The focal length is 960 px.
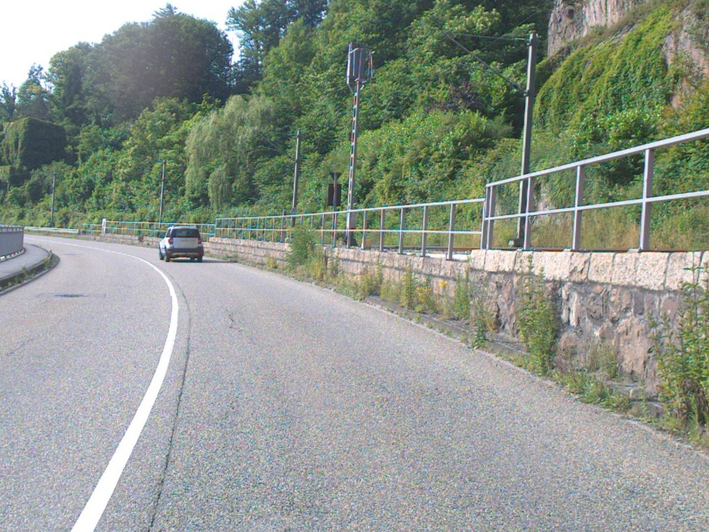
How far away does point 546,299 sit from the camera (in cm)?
1215

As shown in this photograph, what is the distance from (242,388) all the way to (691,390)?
4207 millimetres

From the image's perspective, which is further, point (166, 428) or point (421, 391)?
point (421, 391)

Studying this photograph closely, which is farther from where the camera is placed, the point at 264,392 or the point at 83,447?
the point at 264,392

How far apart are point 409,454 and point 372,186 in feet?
182

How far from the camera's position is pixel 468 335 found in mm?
13929

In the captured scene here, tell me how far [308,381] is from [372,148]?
52895 mm

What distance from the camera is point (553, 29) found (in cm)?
6411

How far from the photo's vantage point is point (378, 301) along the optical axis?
20238 mm

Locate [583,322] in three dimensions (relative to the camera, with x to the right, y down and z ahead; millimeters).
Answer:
(2622, 614, 11298)

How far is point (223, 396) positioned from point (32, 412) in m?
1.79

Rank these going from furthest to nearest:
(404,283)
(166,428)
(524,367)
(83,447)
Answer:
(404,283) → (524,367) → (166,428) → (83,447)

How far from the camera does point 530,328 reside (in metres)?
12.0

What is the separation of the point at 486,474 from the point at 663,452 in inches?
63.4

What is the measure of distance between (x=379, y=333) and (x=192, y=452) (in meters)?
8.10

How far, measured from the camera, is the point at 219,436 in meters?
7.38

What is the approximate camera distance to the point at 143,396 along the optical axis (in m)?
9.09

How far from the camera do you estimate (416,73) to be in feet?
237

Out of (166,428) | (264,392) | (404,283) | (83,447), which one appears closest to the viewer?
(83,447)

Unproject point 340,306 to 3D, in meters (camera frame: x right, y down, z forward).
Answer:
(-0.28, 0.78, 19.43)

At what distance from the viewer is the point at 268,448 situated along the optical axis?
702 cm

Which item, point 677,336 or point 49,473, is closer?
point 49,473

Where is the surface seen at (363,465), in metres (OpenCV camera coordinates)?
(0.06, 1.27, 6.53)
